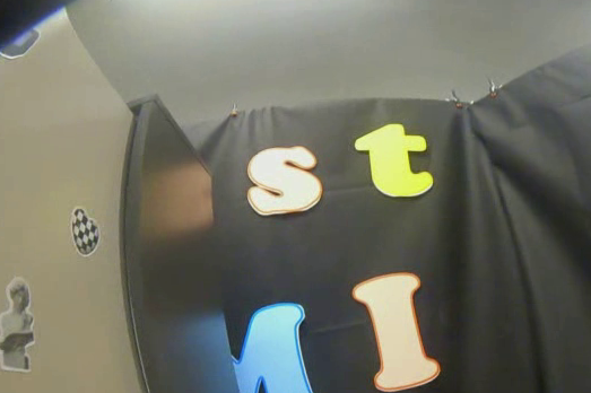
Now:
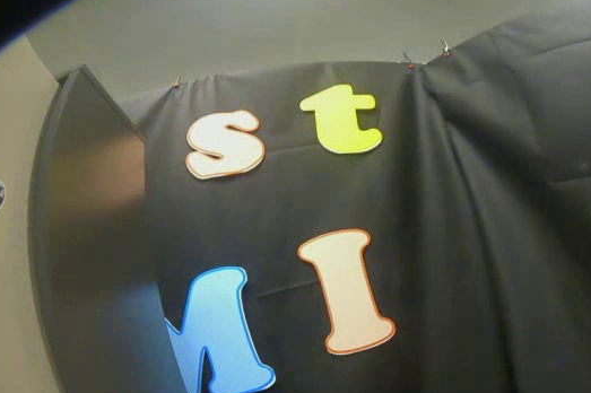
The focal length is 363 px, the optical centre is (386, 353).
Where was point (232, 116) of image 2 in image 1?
[290, 152]
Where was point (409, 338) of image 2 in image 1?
[452, 378]
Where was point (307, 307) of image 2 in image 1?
[359, 345]
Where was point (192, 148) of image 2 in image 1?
[253, 183]
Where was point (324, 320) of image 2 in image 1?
[374, 358]
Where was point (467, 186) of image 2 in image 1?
[512, 233]
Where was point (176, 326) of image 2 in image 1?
[236, 356]
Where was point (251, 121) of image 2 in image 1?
[308, 158]
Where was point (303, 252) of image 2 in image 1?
[357, 293]
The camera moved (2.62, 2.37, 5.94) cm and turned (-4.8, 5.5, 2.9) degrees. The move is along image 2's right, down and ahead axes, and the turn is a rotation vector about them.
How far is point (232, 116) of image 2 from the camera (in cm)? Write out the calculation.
Same point in image 1: (290, 152)
Lens distortion: too large to triangulate
Depth by eye: about 67.8 cm
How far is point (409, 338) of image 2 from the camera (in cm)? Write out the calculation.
Same point in image 1: (452, 378)
Lens distortion: small
With the camera's turn undone = (452, 378) rotated by (4.8, -5.5, -2.9) degrees = (417, 345)
Shift in x = 417 - 409 = 8 px, too small to triangulate
Depth by eye: about 83.6 cm
